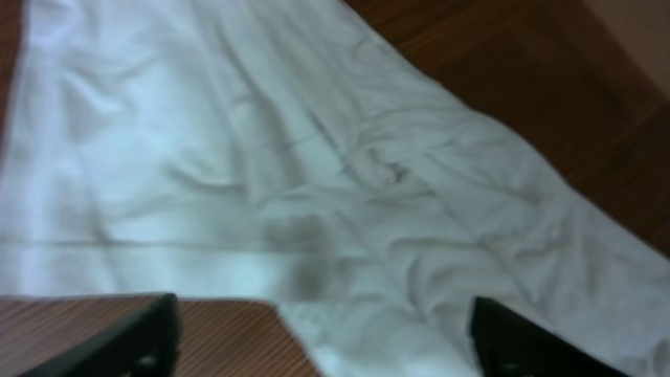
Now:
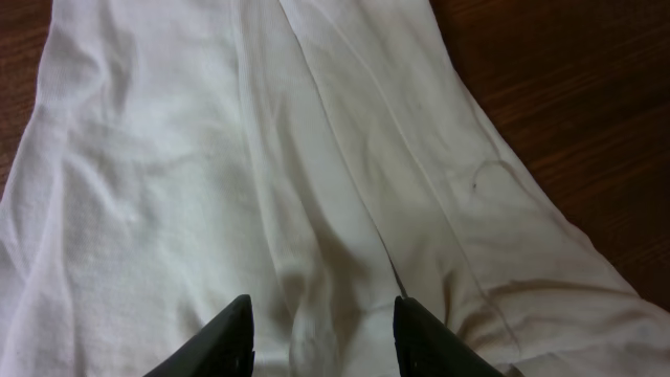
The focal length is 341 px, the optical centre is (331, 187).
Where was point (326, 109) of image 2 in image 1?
[249, 24]
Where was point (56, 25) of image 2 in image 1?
out of view
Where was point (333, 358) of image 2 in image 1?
[283, 183]
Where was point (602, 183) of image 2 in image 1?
[449, 53]
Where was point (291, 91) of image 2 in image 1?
[222, 15]
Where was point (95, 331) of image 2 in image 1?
[105, 192]
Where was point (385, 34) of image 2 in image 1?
out of view
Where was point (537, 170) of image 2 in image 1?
[404, 49]
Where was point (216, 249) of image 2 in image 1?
[186, 124]
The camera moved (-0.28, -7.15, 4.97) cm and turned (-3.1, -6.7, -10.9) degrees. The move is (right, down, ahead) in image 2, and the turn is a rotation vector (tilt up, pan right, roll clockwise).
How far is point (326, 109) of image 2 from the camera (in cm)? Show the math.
In image 1: (249, 24)
Lens distortion: small
Without the rotation = (249, 24) rotated by (3.1, 6.7, 10.9) degrees = (322, -5)
Parallax in y = -5 - 109 = -114 px
Pixels from centre = -5 - 187 = -192 px
Depth = (focal length * move down - pixels from centre * move ahead) / parallax = (341 * (-7.15) - (-192) * 4.97) / (-114) = (-2438.15 - (-954.24)) / (-114) = -1483.91 / (-114) = 13.0 cm
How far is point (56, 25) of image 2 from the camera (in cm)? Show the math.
In image 1: out of view, so can't triangulate
Estimated depth: about 12.3 cm
